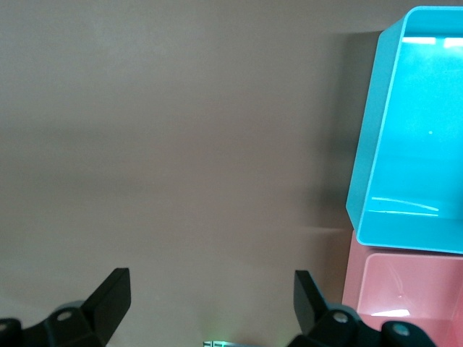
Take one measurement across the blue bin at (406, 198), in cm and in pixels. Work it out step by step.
Physical span ≈ 31.4 cm
Opposite edges: (404, 16), (404, 248)
Apparent span = 248 − 16 = 232 px
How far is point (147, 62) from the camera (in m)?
0.463
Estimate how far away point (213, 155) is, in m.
0.505
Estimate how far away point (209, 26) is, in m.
0.436
